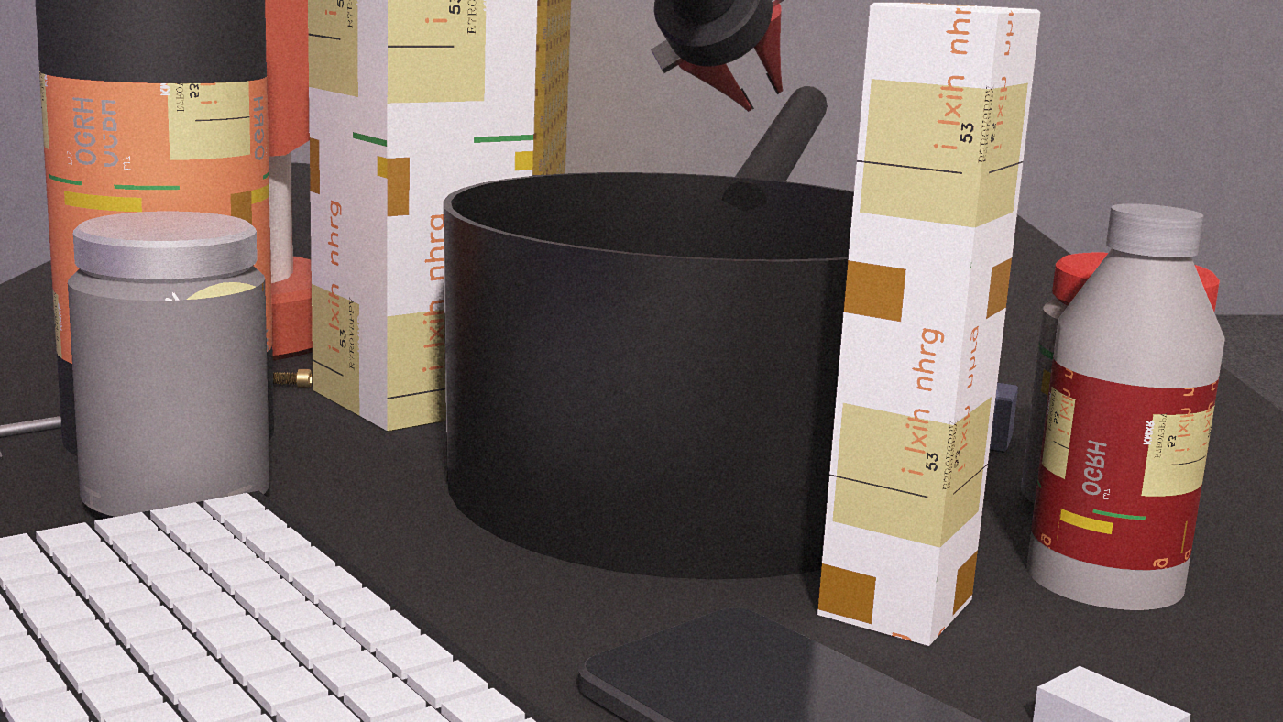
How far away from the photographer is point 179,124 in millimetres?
562

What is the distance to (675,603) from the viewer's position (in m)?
0.492

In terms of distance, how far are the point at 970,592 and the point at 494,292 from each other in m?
0.196

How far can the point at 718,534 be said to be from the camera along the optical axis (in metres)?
0.508

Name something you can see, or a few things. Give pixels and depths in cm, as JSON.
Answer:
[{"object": "box", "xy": [924, 311], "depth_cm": 44.6}, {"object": "jar", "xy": [168, 360], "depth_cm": 51.0}]

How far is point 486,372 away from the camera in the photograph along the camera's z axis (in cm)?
52.9

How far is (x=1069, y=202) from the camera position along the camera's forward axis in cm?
422.1

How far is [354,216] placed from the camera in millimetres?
649

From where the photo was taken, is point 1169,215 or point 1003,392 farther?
point 1003,392

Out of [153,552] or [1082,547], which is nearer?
[153,552]

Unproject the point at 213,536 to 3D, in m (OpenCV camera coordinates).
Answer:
(-0.143, 0.059, 0.486)

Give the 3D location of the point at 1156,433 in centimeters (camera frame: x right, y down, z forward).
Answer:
(17.2, 2.4, 48.7)

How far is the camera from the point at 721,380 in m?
0.491

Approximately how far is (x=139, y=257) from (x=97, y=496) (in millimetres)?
92

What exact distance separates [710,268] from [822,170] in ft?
11.961

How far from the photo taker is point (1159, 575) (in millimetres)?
503

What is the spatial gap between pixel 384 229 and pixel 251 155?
0.066 m

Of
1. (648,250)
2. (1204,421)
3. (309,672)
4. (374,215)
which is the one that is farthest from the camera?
(648,250)
